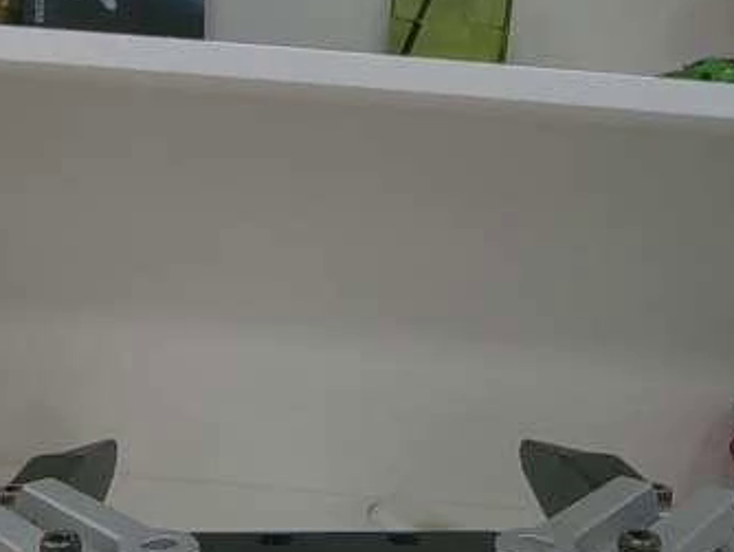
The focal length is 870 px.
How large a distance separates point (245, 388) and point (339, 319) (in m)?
0.098

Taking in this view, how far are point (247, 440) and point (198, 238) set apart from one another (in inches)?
6.93

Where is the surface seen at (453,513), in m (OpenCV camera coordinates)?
(0.071, 0.198, 0.736)

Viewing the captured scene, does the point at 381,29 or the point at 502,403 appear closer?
the point at 381,29

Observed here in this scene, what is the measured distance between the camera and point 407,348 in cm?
72.4

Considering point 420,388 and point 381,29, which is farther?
point 420,388

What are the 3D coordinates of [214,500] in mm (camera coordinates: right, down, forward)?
(-125, 182, 696)

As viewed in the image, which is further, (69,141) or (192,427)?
(192,427)

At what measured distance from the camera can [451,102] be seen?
1.693 ft

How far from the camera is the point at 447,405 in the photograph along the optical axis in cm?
73.4

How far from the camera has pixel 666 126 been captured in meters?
0.604

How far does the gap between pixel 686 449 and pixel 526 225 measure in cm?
23.6

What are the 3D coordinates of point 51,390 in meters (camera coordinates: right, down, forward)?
(-0.266, 0.097, 0.709)

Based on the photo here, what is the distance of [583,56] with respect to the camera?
683 mm

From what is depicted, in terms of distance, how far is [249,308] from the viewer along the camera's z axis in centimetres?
70.9

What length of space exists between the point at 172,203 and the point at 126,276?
0.235 feet

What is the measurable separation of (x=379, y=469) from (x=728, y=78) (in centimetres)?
40.2

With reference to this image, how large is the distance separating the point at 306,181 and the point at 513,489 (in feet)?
1.029

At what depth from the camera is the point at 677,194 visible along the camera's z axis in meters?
0.720

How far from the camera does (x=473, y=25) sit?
2.125 feet

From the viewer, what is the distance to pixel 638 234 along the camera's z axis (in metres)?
0.723
